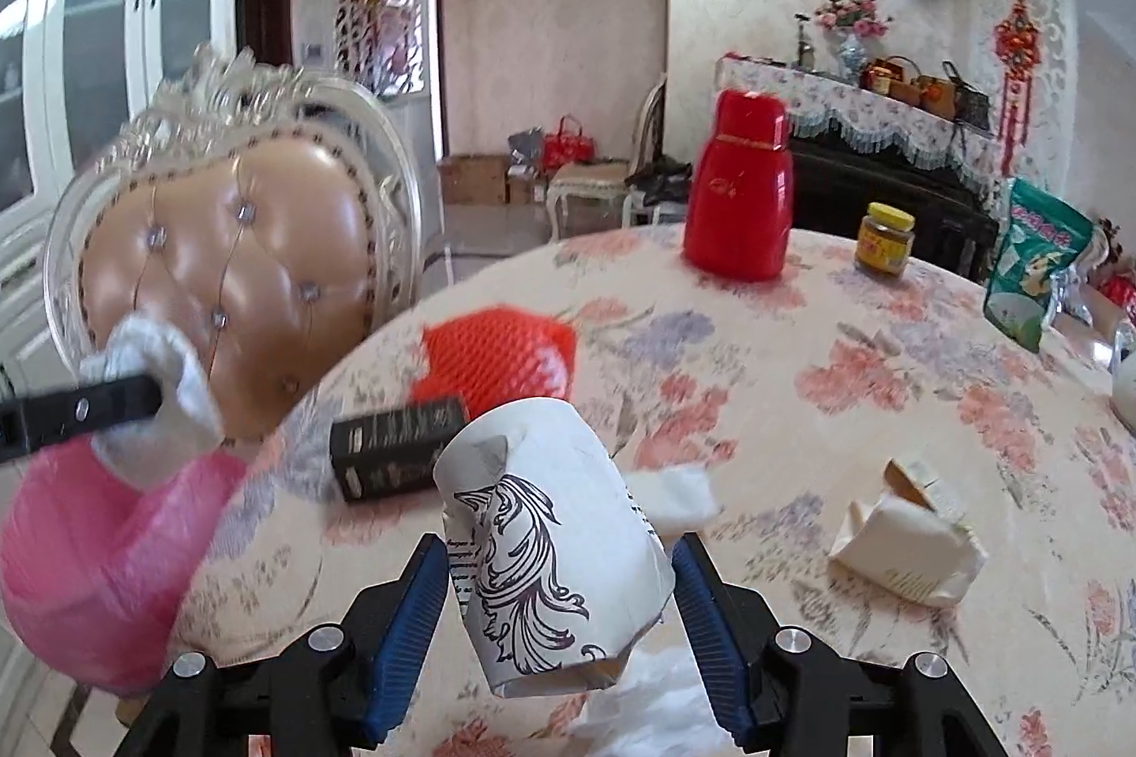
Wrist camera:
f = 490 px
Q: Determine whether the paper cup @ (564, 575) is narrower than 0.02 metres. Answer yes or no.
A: No.
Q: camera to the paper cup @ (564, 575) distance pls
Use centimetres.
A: The depth is 9.4 centimetres.
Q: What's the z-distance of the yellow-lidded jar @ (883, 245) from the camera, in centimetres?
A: 56.9 centimetres, roughly.
